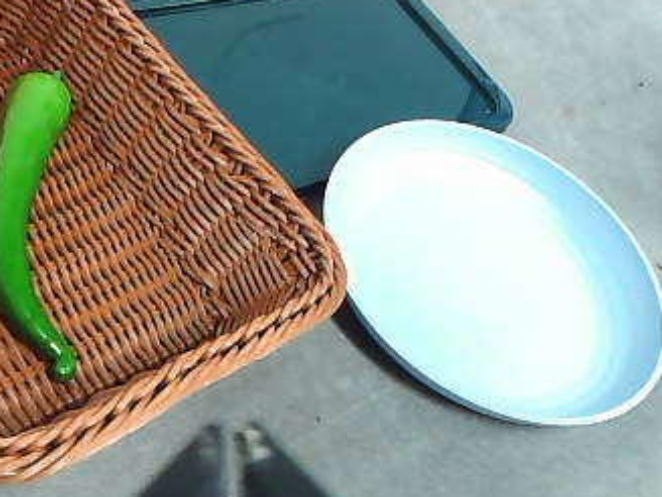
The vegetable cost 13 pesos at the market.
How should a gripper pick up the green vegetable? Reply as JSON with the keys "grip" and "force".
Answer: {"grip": "close the jaws across its narrow width near the middle", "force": "gentle, to avoid bruising it"}
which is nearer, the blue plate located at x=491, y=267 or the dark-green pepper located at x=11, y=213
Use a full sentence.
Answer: From the camera's viewpoint, the closer of the blue plate located at x=491, y=267 and the dark-green pepper located at x=11, y=213 is the dark-green pepper.
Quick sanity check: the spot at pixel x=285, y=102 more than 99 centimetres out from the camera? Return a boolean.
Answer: false
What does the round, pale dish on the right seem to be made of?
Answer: Smooth plastic or ceramic
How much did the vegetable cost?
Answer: 13 pesos
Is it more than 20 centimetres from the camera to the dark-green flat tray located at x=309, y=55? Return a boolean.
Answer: true
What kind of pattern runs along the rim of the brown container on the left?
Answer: The rim has a twisted, braided pattern.
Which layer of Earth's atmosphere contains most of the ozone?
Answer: The stratosphere
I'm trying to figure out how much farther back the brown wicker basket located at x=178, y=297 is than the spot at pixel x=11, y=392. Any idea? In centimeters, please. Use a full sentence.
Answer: Compared with the spot at pixel x=11, y=392, the brown wicker basket located at x=178, y=297 is farther from the lens by 6.4 centimetres.
